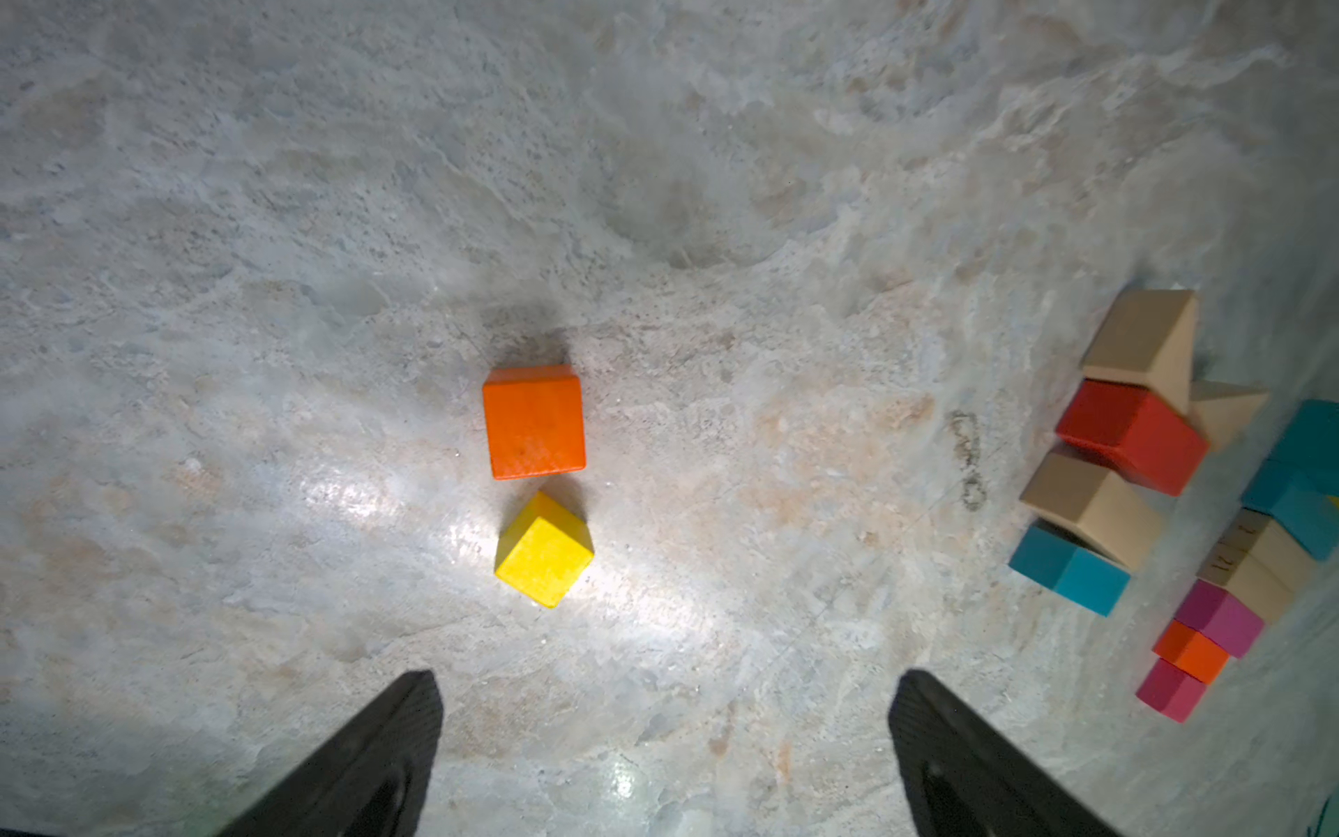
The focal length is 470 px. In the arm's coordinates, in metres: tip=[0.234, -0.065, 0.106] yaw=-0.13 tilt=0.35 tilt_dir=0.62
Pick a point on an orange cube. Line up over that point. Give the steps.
Orange cube: at (533, 420)
Going straight down, the gripper lands at: (597, 504)
Error right in the picture ≈ -0.022 m
Error up in the picture ≈ 0.039 m
Picture right, in the arm's axes = (cos(yaw), sin(yaw)) = (cos(-0.13), sin(-0.13)) = (0.992, -0.130)
Picture up, in the arm's axes = (-sin(yaw), cos(yaw)) = (0.130, 0.992)
Move = error right × picture right + error up × picture up = -0.022 × (0.992, -0.130) + 0.039 × (0.130, 0.992) = (-0.017, 0.042) m
New position = tip + move = (0.234, -0.065) + (-0.017, 0.042) = (0.217, -0.023) m
Length of the move = √((-0.017)² + 0.042²) = 0.045 m
Already lined up (within 0.02 m)? 0.045 ≥ 0.02, so no
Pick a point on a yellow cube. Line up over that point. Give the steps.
Yellow cube: at (542, 548)
Going straight down, the gripper lands at: (597, 504)
Error right in the picture ≈ -0.023 m
Error up in the picture ≈ -0.004 m
Picture right, in the arm's axes = (cos(yaw), sin(yaw)) = (cos(-0.13), sin(-0.13)) = (0.992, -0.130)
Picture up, in the arm's axes = (-sin(yaw), cos(yaw)) = (0.130, 0.992)
Move = error right × picture right + error up × picture up = -0.023 × (0.992, -0.130) + (-0.004) × (0.130, 0.992) = (-0.023, -0.001) m
New position = tip + move = (0.234, -0.065) + (-0.023, -0.001) = (0.211, -0.066) m
Length of the move = √((-0.023)² + (-0.001)²) = 0.023 m
Already lined up (within 0.02 m)? 0.023 ≥ 0.02, so no
